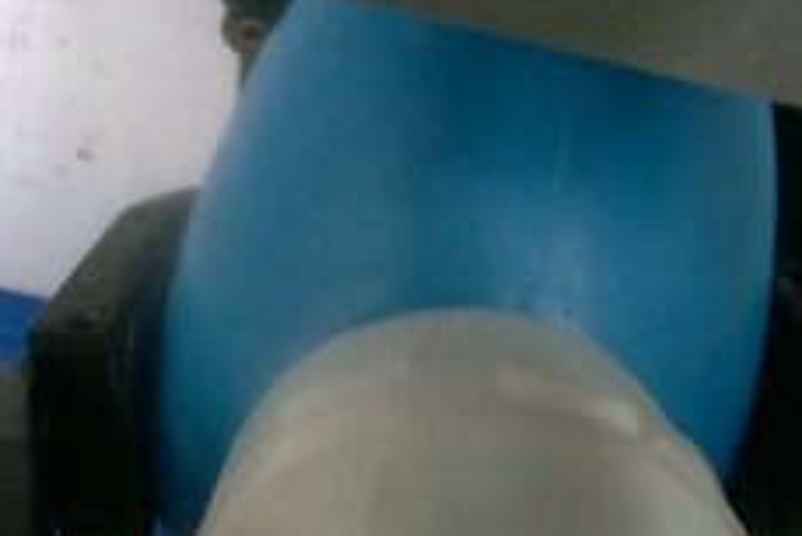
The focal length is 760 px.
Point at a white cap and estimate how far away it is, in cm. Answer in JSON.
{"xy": [464, 478], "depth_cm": 5.1}
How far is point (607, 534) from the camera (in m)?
0.049
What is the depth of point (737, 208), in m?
0.076
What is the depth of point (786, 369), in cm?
7.7
